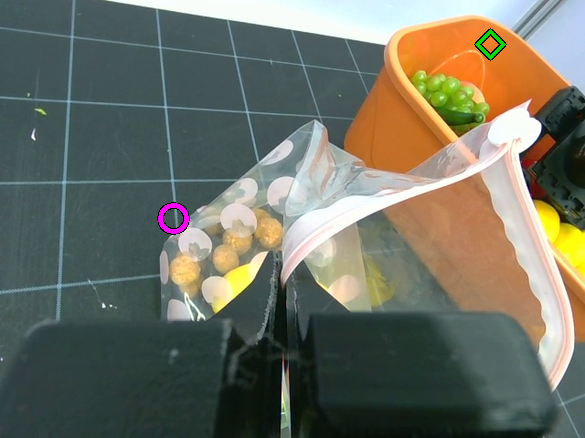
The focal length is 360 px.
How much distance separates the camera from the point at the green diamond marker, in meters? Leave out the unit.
0.456
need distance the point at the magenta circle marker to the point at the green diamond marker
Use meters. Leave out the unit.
0.448
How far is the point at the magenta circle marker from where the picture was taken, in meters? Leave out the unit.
0.373
